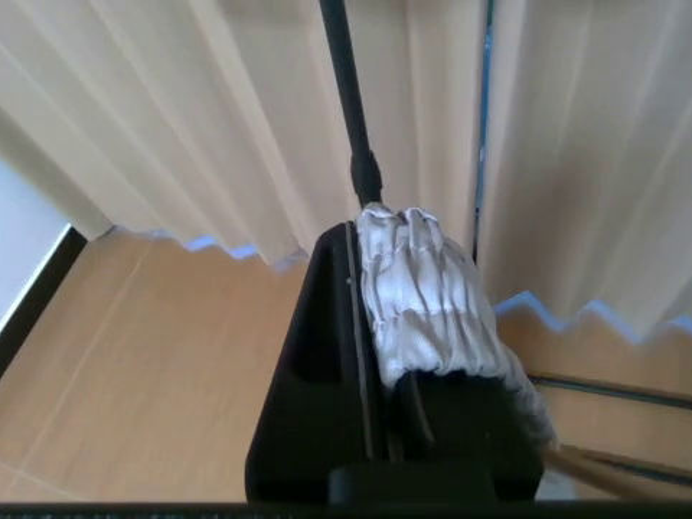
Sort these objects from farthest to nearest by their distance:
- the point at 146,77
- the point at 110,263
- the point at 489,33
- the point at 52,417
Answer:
1. the point at 110,263
2. the point at 52,417
3. the point at 146,77
4. the point at 489,33

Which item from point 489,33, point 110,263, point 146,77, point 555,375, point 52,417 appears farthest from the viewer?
point 110,263

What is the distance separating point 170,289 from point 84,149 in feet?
1.67

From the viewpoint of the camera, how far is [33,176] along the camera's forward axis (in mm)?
1366

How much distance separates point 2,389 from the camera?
1468mm

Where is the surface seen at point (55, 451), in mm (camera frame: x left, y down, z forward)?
(827, 548, 1320)

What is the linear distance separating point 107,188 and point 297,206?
672 millimetres

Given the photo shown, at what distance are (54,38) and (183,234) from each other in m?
0.74

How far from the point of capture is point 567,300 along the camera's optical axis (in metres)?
1.15

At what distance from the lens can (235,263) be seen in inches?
60.94

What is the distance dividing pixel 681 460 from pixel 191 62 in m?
1.28

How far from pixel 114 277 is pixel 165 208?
1.308 feet

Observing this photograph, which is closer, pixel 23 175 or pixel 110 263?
pixel 23 175

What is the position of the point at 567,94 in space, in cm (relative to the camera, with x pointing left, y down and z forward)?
(-32.9, -24.6, 71.8)

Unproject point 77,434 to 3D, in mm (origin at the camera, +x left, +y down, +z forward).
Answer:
(774, 505, 1340)

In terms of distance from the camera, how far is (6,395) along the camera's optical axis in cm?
145.5

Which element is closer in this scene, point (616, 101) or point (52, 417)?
point (616, 101)

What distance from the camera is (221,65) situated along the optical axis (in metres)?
0.88

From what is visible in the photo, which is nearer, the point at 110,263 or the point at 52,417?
the point at 52,417

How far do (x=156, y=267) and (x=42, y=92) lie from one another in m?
0.70

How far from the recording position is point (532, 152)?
32.38 inches

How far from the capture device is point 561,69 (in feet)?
2.25

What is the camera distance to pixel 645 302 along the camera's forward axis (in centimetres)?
106.3
